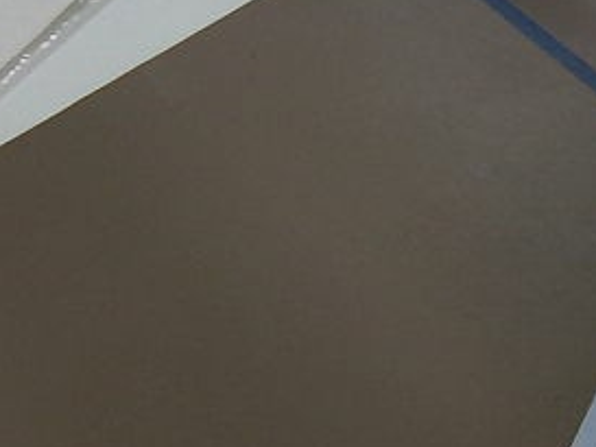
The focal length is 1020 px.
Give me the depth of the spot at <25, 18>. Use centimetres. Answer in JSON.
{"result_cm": 82.5}
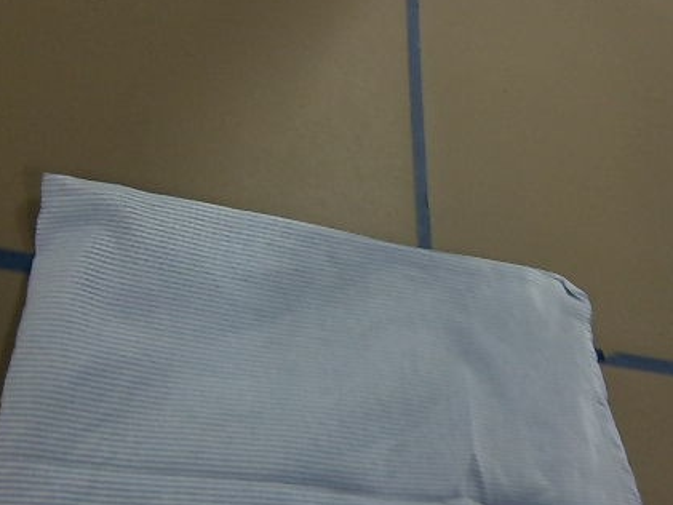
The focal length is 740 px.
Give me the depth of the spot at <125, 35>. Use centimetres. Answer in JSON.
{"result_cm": 42.2}
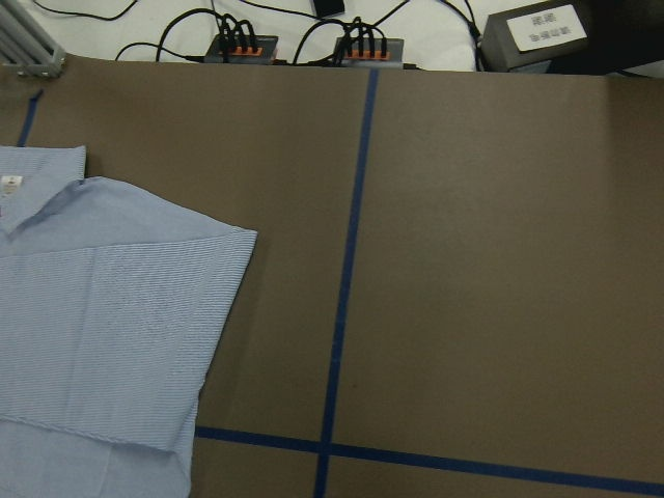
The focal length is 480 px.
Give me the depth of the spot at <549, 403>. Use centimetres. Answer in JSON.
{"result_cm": 42.5}
